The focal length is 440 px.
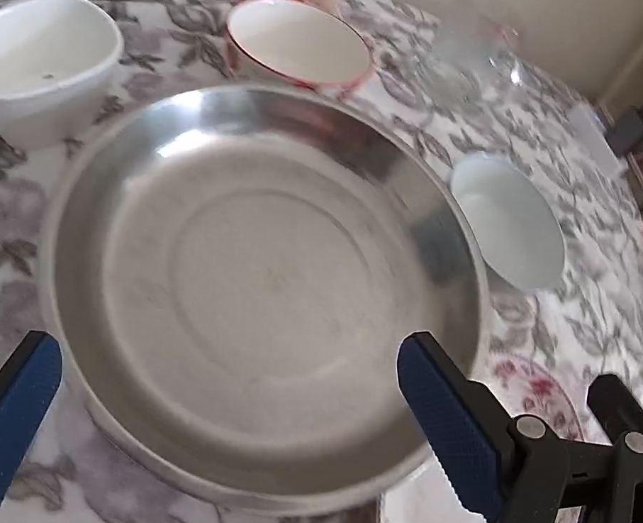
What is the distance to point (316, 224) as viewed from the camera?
0.838 ft

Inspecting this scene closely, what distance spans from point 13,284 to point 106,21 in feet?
0.598

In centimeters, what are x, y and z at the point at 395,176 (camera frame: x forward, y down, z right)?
(27.0, -5.2, 4.8)

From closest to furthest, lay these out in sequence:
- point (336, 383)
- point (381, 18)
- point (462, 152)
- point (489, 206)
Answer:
1. point (336, 383)
2. point (489, 206)
3. point (462, 152)
4. point (381, 18)

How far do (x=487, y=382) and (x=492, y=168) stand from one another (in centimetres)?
15.8

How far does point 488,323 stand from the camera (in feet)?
0.749

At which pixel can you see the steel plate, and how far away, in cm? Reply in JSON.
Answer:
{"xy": [264, 289], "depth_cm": 22.5}

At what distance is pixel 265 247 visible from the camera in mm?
236

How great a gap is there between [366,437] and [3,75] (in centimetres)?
34.2

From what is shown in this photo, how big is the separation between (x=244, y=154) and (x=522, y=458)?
0.228 metres

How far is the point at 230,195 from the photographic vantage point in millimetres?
242

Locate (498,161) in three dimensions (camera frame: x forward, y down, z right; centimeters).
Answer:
(31.5, -7.3, 14.2)

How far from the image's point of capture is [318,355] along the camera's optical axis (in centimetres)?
21.9

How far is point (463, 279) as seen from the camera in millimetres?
245

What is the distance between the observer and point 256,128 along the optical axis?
257mm

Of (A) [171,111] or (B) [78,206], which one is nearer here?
(B) [78,206]

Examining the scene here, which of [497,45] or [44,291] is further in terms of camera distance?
[497,45]

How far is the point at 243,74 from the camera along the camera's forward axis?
0.276m
